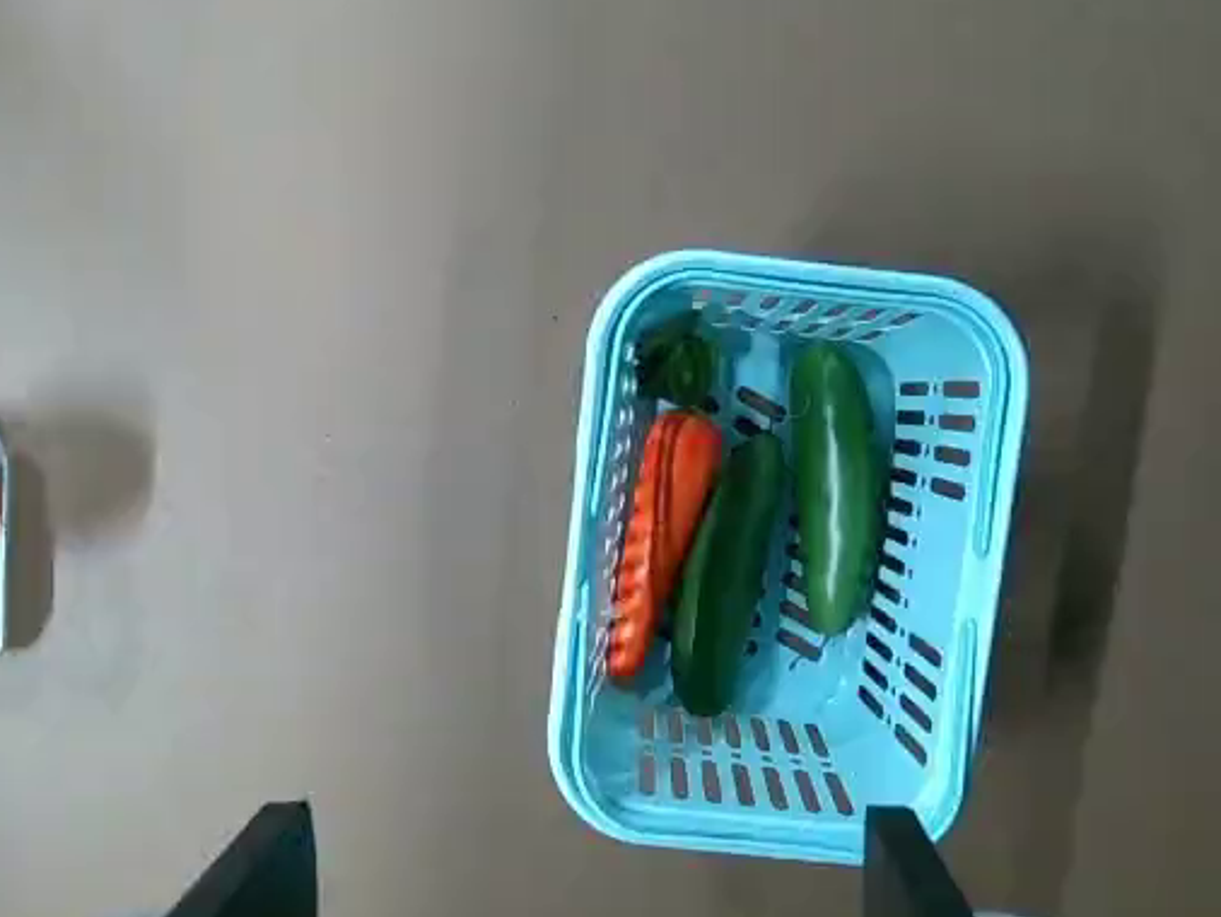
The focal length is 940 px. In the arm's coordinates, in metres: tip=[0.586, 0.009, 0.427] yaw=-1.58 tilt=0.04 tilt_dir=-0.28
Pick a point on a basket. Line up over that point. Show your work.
Basket: pixel (804, 281)
Spot straight below the gripper: (628, 528)
Offset right in the picture ≈ 0.082 m
Offset up in the picture ≈ 0.125 m
Picture right, in the arm's axes = (cos(yaw), sin(yaw)) = (cos(-1.58), sin(-1.58)) = (-0.009, -1.000)
Picture up, in the arm's axes = (-sin(yaw), cos(yaw)) = (1.000, -0.009)
Move = offset right · picture right + offset up · picture up = 0.082 · (-0.009, -1.000) + 0.125 · (1.000, -0.009) = (0.124, -0.083) m
Goal = tip + move = (0.586, 0.009) + (0.124, -0.083) = (0.710, -0.074) m
Distance to move = √(0.124² + (-0.083)²) = 0.149 m
Lined up already (within 0.02 m)? 0.149 ≥ 0.02, so no
